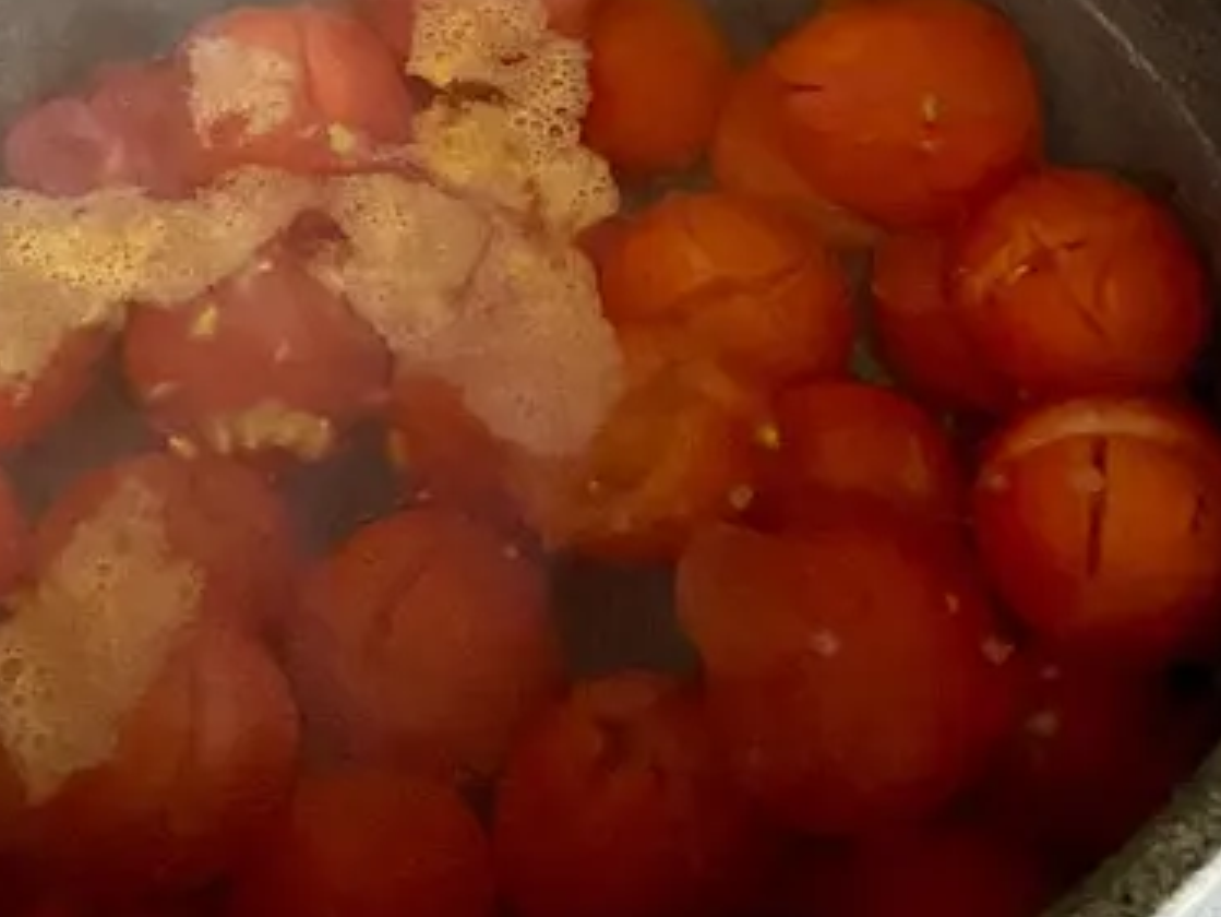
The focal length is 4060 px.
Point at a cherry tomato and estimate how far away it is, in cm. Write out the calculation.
Position in the image: (846, 669)
Endpoints: (685, 555), (986, 764)
Apparent size = sqrt((986 - 685)^2 + (764 - 555)^2) = 366 px
Actual size ≈ 3.6 cm
Distance = focal length * actual size / apparent size = 4060 * 3.6 / 366 = 39.9 cm
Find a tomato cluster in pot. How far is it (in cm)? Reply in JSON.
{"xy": [414, 663], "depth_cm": 40.8}
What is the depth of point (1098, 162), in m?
0.427
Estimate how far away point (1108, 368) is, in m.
0.414
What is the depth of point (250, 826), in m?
0.397
